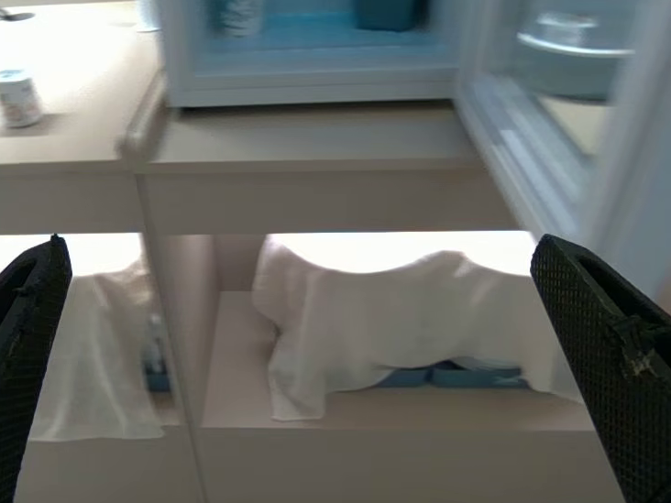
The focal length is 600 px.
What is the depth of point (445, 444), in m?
0.975
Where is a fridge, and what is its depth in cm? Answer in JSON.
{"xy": [309, 27], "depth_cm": 79.9}
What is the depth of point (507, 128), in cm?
53.7
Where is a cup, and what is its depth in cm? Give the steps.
Location: (17, 98)
Edges: (6, 69), (25, 126)
Apparent size = √((25 - 6)² + (126 - 69)²) = 60 px
Actual size ≈ 6.8 cm
Depth = focal length · actual size / apparent size = 600 · 6.8 / 60 = 68.0 cm
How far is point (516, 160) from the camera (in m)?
0.501
